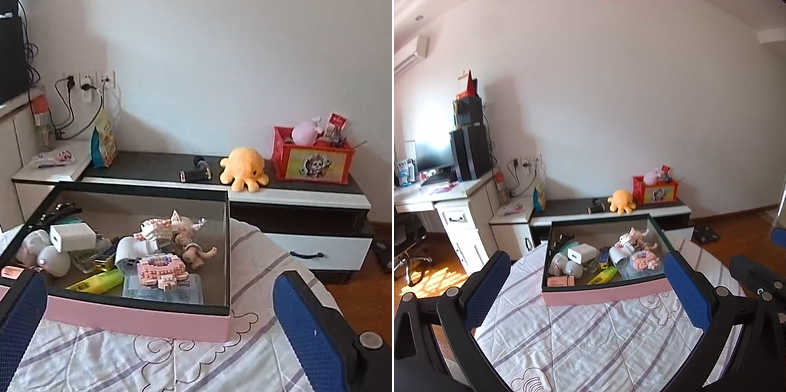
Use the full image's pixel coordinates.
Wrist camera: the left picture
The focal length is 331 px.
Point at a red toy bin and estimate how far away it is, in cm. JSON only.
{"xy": [313, 155], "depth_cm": 121.9}
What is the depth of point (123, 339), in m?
0.334
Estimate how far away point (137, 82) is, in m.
1.412
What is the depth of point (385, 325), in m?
1.020
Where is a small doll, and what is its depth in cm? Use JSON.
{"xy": [196, 247], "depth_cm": 42.2}
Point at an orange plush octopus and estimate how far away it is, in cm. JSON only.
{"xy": [244, 169], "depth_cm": 121.0}
